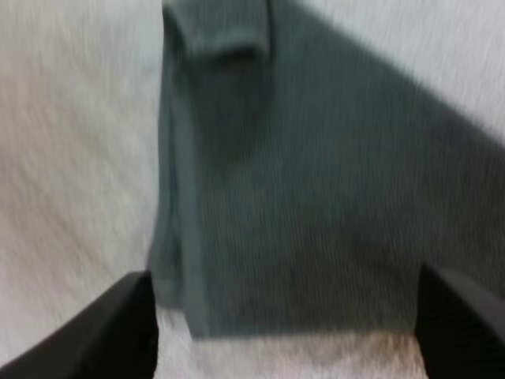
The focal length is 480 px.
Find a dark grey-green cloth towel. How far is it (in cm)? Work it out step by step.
Location: (327, 177)
Edges: (332, 28), (334, 329)
Size in pixels = √((334 − 332)² + (329 − 28)²) = 301 px
Physical size ≈ 17.4 cm
Depth = focal length × physical size ÷ size in pixels = 480 × 17.4 ÷ 301 = 27.7 cm
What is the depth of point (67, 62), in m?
0.332
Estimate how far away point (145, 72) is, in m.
0.315
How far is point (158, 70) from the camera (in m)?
0.313
